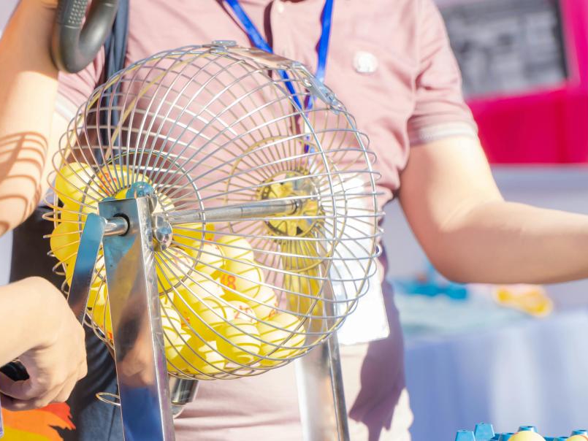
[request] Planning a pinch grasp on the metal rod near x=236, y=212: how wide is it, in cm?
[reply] 1.1 cm
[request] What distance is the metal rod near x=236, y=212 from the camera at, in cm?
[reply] 97.9 cm
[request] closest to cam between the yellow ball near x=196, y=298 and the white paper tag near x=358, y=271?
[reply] The yellow ball
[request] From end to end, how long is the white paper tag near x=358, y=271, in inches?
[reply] 6.0 in
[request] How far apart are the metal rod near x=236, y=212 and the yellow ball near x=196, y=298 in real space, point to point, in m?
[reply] 0.072 m
